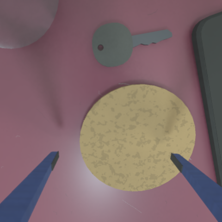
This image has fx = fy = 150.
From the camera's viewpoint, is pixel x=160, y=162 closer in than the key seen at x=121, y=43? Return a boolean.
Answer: false
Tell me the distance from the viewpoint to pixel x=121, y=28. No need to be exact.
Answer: 10 cm
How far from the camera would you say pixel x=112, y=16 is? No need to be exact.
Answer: 10 cm
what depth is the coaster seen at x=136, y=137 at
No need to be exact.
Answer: 12 cm
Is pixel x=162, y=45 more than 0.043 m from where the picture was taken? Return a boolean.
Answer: true
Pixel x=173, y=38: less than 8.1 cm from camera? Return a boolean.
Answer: false
